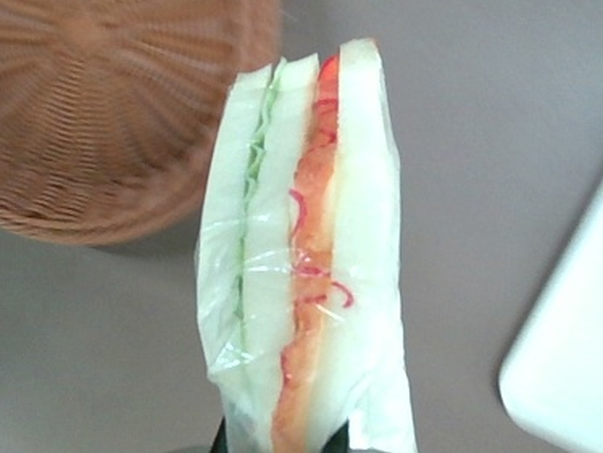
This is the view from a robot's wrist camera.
(1) How far is the sandwich at <308, 284> located from point <128, 95>, in cm?
Solution: 36.8
(2) Which is the closer of the two, point <387, 149> or point <34, 115>?
Solution: point <387, 149>
(3) How far does point <124, 310> sit from point <482, 334>, in cm?
Solution: 28.5
(4) In this picture, how far from the camera is point <128, 95>, in cm?
Solution: 46.3
(5) Tell me if the sandwich at <308, 284> is nearer to the camera than 20 cm.
Solution: Yes
